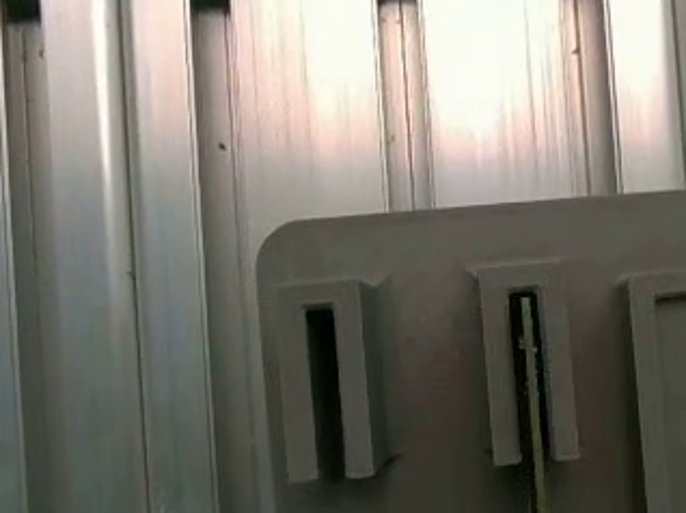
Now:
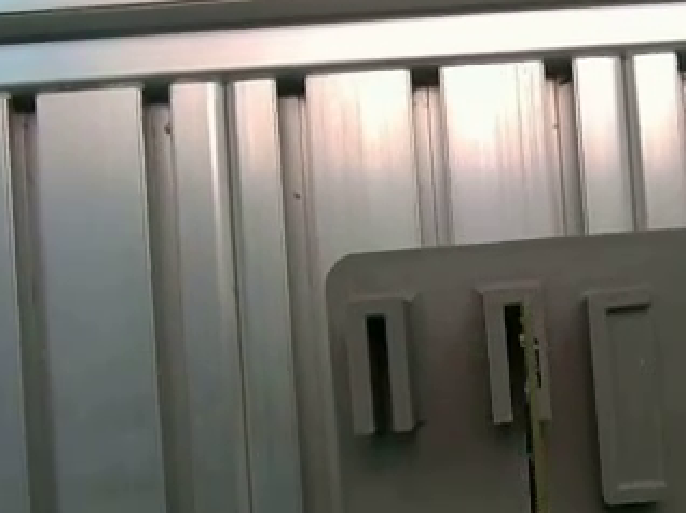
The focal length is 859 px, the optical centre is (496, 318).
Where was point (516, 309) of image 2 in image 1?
[526, 297]
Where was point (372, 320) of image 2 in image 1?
[314, 312]
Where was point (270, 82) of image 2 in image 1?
out of view
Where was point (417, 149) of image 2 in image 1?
[385, 82]
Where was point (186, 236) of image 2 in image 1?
[63, 198]
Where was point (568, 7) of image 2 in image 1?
out of view
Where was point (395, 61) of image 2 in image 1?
out of view
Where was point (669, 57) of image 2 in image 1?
out of view
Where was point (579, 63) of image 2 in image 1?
out of view
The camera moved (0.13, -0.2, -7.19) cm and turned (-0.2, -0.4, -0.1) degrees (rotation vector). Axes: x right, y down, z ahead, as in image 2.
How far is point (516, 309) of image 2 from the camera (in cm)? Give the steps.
Same point in image 1: (526, 297)
Lens distortion: small
Corrected for the turn = (526, 297) rotated by (0.2, 0.4, 0.1) degrees = (532, 294)
Shift in x = 532 - 516 = 16 px
Pixels from centre = 532 - 496 = 36 px
Depth = (focal length · move right - pixels from centre · move ahead) / shift = (859 · 0.13 - 36 · (-7.19)) / 16 = (111.67 - (-258.84)) / 16 = 370.51 / 16 = 23.2 cm
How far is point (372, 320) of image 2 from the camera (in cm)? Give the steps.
Same point in image 1: (314, 312)
Lens distortion: small
Corrected for the turn = (314, 312) rotated by (0.2, 0.4, 0.1) degrees = (320, 309)
Shift in x = 320 - 372 = -52 px
Pixels from centre = 320 - 496 = -176 px
Depth = (focal length · move right - pixels from centre · move ahead) / shift = (859 · 0.13 - (-176) · (-7.19)) / (-52) = (111.67 - 1265.44) / (-52) = -1153.77 / (-52) = 22.2 cm
